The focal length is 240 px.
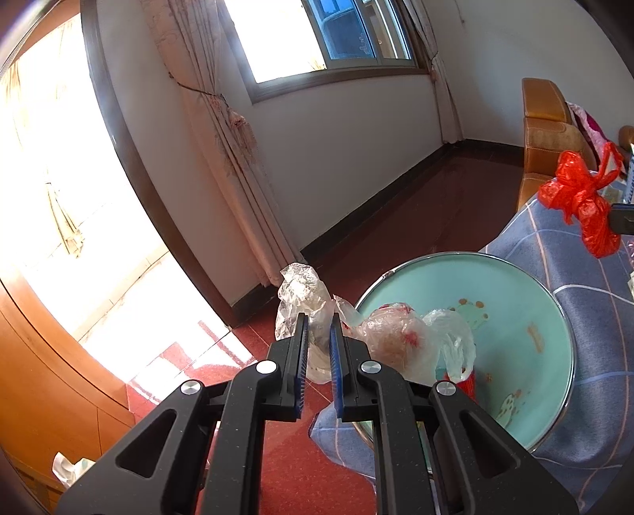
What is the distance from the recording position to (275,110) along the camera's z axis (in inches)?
36.69

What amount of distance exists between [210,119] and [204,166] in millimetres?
183

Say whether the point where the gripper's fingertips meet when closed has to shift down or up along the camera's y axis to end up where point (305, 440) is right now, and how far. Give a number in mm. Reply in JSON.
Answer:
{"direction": "down", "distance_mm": 555}

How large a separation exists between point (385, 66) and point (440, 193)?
42.01 inches

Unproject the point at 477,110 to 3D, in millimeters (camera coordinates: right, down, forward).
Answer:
(1607, -1504, 1713)

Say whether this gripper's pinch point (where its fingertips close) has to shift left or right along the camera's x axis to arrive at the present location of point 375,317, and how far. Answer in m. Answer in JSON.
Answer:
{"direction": "right", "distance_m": 0.034}

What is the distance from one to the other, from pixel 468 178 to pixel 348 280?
1406 millimetres

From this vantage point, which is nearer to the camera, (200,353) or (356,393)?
(356,393)

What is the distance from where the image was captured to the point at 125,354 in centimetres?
121.9

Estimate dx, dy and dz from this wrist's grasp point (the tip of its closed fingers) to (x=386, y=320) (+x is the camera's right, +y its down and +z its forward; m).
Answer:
(0.040, -0.001, 0.002)

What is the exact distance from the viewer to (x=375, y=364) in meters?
0.079

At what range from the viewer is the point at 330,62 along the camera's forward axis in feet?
3.521

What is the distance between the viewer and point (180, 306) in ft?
4.695

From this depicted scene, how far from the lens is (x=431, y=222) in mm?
1356

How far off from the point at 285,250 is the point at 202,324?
0.686 metres

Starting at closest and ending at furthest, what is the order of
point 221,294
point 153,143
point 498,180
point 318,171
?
point 153,143 < point 221,294 < point 318,171 < point 498,180

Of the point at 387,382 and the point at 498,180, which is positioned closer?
the point at 387,382

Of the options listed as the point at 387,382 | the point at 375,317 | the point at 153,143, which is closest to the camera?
the point at 387,382

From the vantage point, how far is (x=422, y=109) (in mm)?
1675

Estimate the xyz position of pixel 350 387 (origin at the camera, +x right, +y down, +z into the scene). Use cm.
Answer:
(1.1, 4.2, 7.2)

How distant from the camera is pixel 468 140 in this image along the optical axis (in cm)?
200.2

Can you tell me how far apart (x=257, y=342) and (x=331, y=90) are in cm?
132.2

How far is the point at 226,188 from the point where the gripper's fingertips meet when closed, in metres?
0.812

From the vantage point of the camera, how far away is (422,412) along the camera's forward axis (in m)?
0.062

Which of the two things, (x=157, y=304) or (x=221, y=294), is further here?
(x=157, y=304)

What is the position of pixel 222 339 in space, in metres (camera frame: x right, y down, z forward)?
(-0.465, 0.390, 1.097)

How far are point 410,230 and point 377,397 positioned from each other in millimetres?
1404
